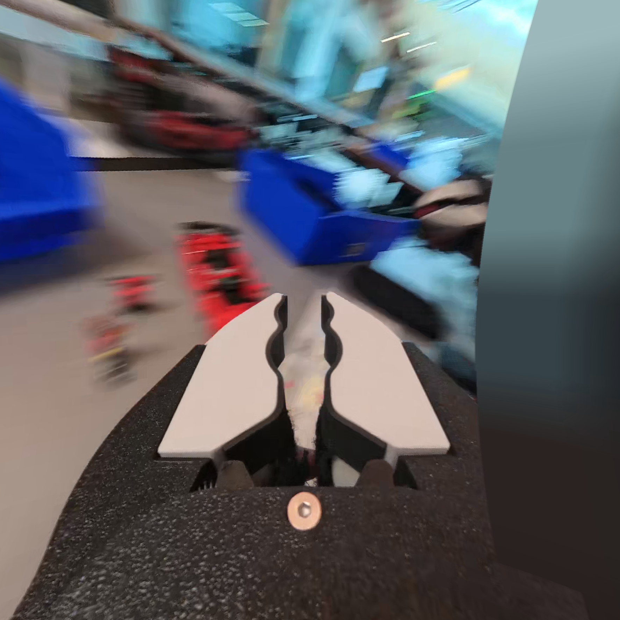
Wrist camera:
[request] Hey, which is nearer the camera, pixel (458, 557) or pixel (96, 15)?
[reply] Pixel (458, 557).
[request] What's the straight distance from pixel (69, 9) over to pixel (458, 557)? (Unit: inches)
[reply] 23.8 inches.
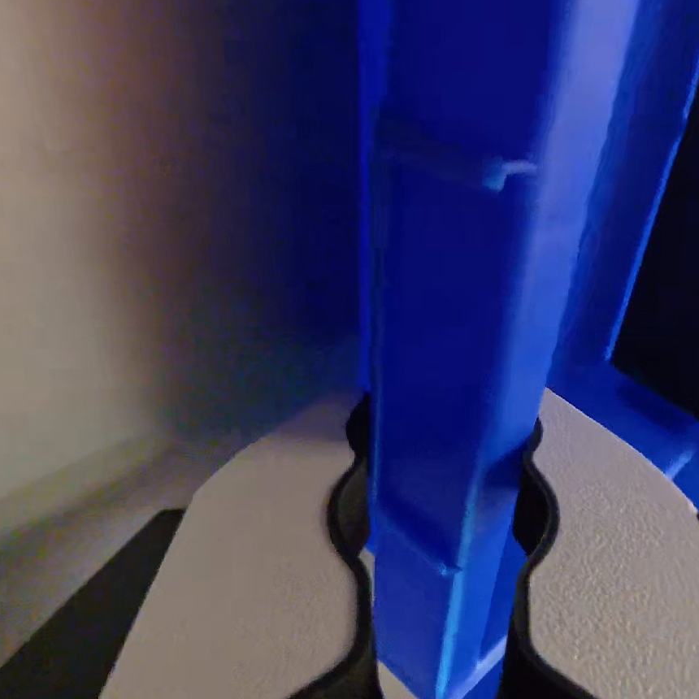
[request] What's the straight distance from pixel (277, 510) over to pixel (262, 421)? (Unit: inches)
[reply] 1.8 inches.
